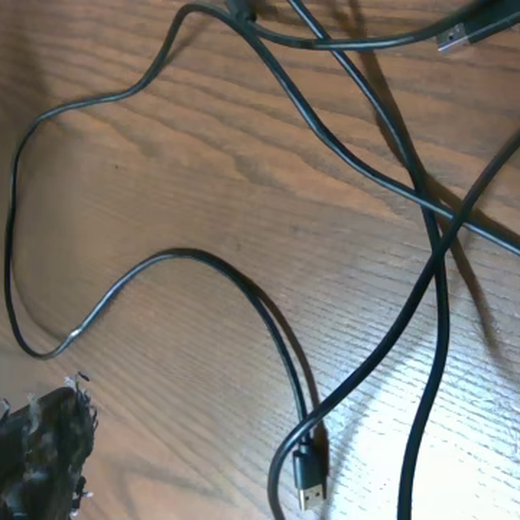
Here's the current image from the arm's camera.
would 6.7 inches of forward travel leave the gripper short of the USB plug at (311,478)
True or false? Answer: False
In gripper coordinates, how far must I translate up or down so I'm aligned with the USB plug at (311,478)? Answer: Down by 4.9 inches
